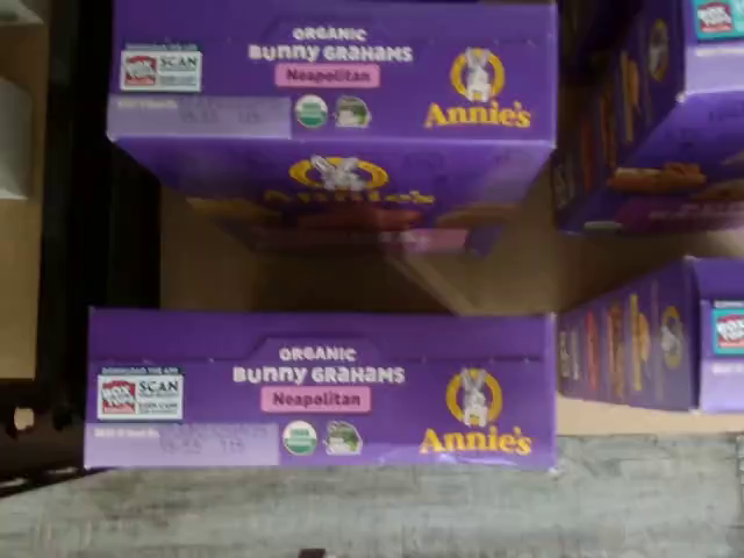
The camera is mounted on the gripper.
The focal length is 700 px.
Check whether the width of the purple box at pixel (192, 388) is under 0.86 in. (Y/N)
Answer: N.
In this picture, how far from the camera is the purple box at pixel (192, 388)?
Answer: ~20.3 cm.
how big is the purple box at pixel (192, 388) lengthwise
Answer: ~13.5 cm.
